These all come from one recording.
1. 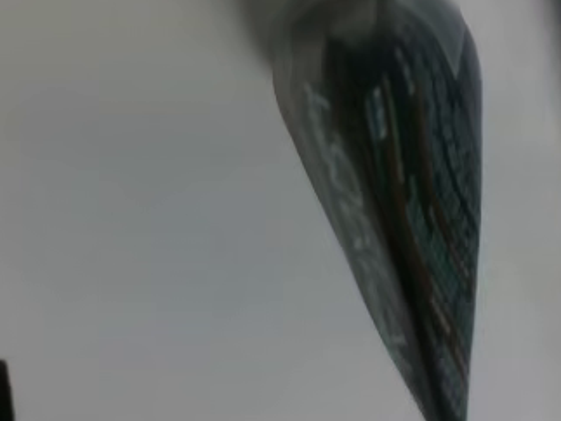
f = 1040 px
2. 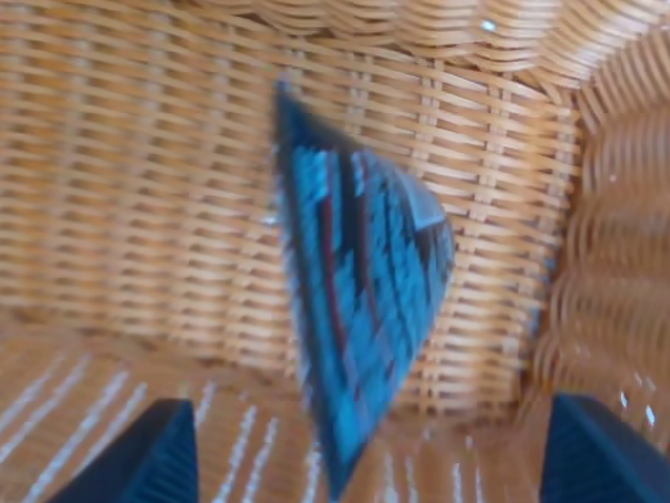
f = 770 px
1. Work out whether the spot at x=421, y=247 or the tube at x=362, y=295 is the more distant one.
the spot at x=421, y=247
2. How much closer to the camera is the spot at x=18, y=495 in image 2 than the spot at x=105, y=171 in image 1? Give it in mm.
69 mm
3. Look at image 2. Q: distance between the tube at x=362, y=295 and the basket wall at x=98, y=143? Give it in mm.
around 145 mm
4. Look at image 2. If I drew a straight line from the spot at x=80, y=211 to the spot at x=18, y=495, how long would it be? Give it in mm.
around 100 mm
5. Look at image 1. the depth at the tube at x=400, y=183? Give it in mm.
around 160 mm
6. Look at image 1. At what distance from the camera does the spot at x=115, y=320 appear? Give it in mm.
around 303 mm
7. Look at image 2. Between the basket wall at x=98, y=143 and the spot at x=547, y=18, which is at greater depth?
the basket wall at x=98, y=143
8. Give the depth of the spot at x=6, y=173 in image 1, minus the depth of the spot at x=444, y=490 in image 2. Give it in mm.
44 mm
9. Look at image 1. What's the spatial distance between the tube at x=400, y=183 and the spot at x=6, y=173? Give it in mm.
around 154 mm
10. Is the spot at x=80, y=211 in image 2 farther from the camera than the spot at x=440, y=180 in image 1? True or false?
true
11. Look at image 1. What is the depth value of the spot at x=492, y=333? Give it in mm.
around 301 mm
